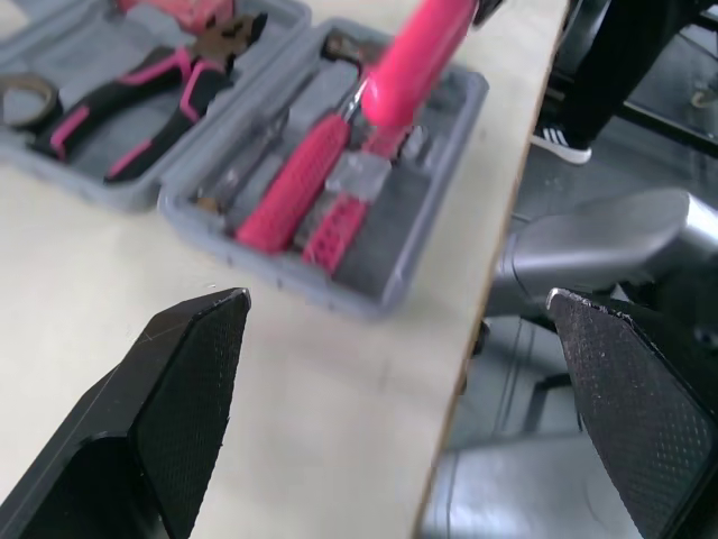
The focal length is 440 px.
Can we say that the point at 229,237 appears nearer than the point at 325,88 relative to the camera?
Yes

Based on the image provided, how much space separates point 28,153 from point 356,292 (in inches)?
6.53

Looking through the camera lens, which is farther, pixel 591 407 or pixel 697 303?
pixel 697 303

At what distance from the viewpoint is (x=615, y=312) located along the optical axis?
80mm

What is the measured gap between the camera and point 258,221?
0.664 feet

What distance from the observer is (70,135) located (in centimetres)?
21.5

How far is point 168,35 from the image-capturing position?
27.0 cm

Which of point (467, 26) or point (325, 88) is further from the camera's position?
point (325, 88)

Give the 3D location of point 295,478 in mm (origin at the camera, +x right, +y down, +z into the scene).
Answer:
(-26, 80, 168)

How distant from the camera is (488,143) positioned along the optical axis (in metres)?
0.294

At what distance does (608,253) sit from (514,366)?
0.632 metres

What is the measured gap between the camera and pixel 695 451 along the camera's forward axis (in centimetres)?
6.0

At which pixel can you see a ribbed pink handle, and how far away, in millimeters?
(292, 186), 219 millimeters

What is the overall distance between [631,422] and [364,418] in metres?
0.126

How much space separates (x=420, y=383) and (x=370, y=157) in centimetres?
12.2

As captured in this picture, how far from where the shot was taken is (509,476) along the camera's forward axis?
30.5cm

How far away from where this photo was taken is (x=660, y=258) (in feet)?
1.187

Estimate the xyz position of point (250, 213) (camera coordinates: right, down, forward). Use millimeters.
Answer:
(-54, -27, 211)
